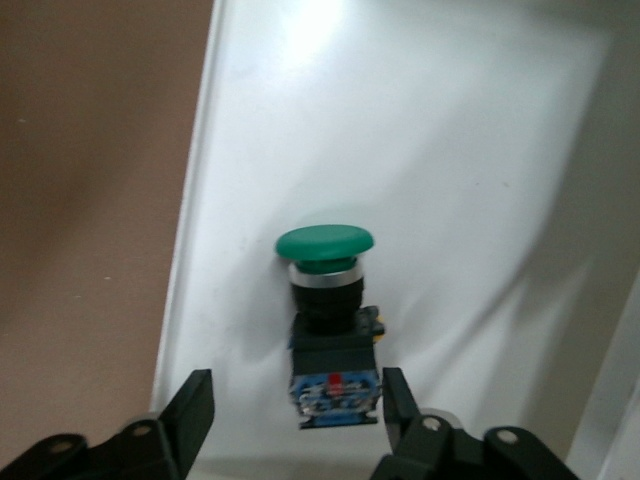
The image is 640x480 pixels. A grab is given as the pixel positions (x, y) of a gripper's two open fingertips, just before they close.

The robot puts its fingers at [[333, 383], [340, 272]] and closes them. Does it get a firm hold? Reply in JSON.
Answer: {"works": false, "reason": "too_narrow"}

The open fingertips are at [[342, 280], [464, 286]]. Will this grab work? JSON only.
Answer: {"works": false, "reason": "finger_hits_object"}

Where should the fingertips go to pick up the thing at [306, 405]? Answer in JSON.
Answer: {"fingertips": [[271, 323], [402, 308]]}

